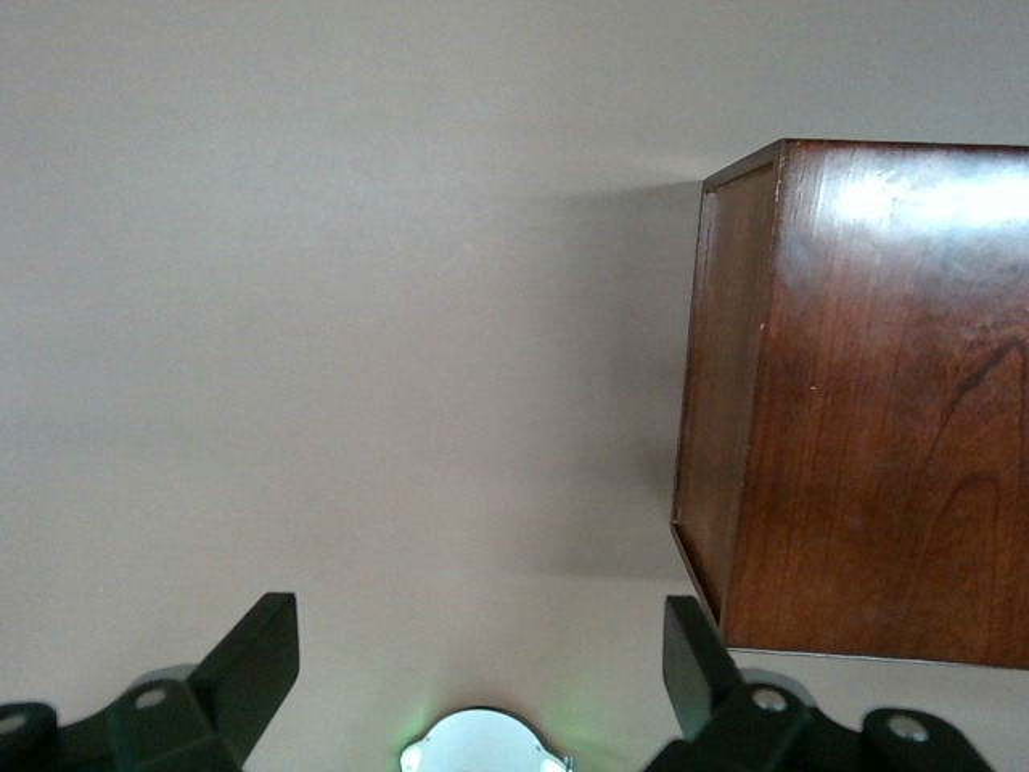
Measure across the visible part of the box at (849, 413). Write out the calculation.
True size ≈ 34.1 cm
Endpoints: (849, 142), (849, 653)
Size in pixels = 653 - 142 = 511 px
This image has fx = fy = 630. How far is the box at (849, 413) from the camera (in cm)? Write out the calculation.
Depth = focal length * true size / size in pixels = 630 * 34.1 / 511 = 42.0 cm
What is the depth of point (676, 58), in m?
0.554
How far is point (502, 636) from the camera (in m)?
0.681
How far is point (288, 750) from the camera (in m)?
0.727
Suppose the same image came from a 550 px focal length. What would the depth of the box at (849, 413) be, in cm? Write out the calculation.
Depth = focal length * true size / size in pixels = 550 * 34.1 / 511 = 36.7 cm
